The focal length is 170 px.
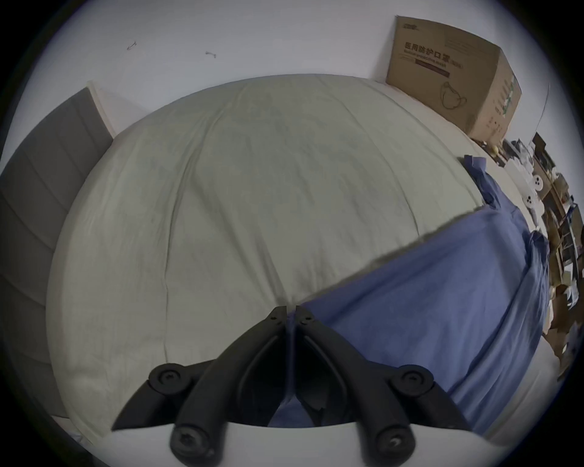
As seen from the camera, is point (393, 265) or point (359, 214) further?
point (359, 214)

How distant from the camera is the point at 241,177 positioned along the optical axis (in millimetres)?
182

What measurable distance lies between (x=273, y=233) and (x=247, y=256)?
0.030 m

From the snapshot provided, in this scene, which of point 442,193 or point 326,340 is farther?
point 442,193

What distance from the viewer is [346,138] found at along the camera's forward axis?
0.225 metres

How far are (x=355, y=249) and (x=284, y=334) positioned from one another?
8.9 cm

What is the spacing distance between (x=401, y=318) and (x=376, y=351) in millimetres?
31

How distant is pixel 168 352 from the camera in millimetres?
93

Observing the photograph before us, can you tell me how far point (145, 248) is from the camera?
5.50 inches

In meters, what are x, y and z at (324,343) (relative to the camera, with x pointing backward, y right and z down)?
(-0.066, 0.014, 0.048)

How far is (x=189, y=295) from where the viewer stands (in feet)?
0.389

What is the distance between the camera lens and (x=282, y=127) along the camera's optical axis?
0.243 metres

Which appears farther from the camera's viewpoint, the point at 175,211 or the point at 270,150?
the point at 270,150

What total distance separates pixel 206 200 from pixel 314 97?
0.375 metres

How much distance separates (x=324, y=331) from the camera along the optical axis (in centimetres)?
7.5

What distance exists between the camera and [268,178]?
180 mm

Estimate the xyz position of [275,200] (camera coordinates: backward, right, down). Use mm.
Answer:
(-165, -16, -33)

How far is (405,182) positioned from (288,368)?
0.224 meters

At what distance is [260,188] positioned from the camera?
173 millimetres

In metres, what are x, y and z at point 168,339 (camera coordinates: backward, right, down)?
(-0.099, -0.100, 0.085)

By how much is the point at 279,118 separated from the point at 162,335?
13.54 inches

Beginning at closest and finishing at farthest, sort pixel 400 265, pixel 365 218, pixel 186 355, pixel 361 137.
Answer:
pixel 186 355 → pixel 400 265 → pixel 365 218 → pixel 361 137

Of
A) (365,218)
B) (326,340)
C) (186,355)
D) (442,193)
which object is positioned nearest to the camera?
(326,340)
